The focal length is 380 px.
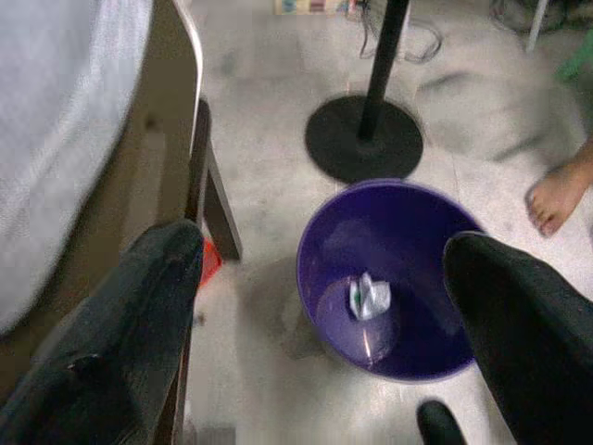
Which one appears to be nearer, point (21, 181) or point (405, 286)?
point (21, 181)

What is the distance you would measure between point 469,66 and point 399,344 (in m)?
0.815

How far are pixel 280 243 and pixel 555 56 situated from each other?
99.2cm

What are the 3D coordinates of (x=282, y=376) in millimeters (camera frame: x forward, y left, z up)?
(693, 32, -282)

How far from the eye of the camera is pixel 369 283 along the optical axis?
2.405 feet

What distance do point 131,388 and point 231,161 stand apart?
0.844 metres

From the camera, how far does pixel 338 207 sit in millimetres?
534

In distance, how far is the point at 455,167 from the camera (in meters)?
0.906

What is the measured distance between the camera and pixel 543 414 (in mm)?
66

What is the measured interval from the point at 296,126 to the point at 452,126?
40.0 cm

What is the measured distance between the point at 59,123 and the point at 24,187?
0.95 inches

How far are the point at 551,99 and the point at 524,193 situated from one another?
33.1 cm

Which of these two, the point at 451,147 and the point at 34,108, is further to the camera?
the point at 451,147

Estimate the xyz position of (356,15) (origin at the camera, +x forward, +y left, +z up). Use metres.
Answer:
(1.122, -0.169, 0.622)

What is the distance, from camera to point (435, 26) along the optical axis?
1124 millimetres

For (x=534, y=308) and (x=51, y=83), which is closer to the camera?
(x=534, y=308)

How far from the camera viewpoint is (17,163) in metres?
0.112

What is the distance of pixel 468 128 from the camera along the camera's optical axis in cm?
95.9

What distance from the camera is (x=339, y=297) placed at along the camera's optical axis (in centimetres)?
74.5

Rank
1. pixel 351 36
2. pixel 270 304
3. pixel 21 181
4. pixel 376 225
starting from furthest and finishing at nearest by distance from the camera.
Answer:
1. pixel 351 36
2. pixel 270 304
3. pixel 376 225
4. pixel 21 181

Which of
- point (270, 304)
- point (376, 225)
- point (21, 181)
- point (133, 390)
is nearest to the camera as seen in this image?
point (133, 390)

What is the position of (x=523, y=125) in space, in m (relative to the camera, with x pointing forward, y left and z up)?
(0.974, -0.582, 0.254)

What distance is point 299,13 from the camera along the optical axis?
3.660 ft
